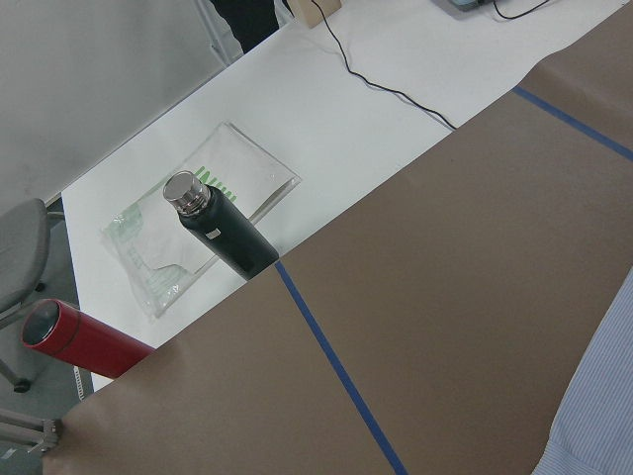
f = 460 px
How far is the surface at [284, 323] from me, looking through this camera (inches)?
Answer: That's 22.5 inches.
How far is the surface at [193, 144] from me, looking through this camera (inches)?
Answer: That's 40.4 inches.
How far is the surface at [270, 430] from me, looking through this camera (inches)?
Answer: That's 19.9 inches.
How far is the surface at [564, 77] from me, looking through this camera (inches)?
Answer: That's 23.5 inches.
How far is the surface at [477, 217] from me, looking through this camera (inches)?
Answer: That's 21.4 inches.
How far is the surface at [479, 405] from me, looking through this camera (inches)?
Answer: That's 17.3 inches.
